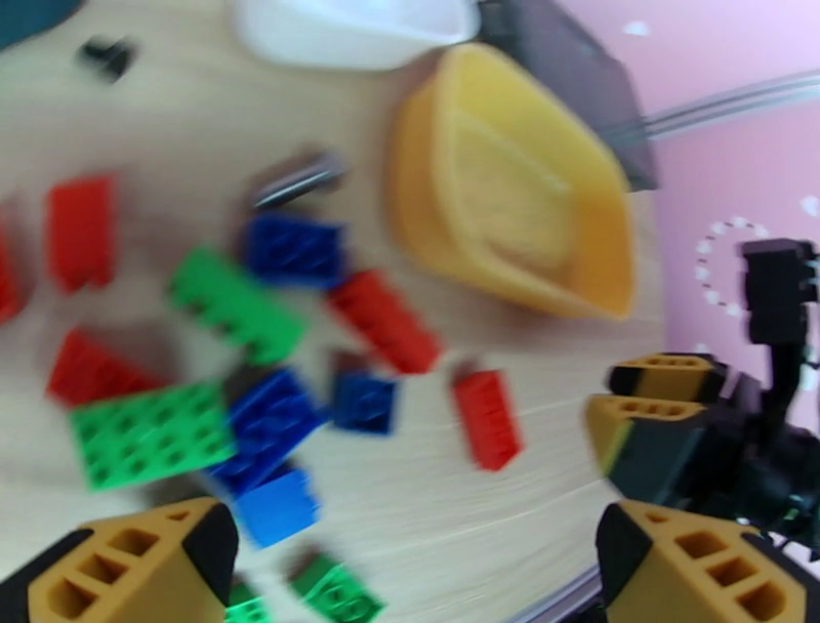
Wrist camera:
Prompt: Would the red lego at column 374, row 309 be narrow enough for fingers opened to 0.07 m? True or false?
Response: True.

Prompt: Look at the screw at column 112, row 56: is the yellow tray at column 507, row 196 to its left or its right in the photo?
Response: Right.

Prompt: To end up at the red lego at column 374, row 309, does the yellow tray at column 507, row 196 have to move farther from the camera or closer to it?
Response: Closer.

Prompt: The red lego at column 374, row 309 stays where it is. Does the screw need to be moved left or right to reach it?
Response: Right.

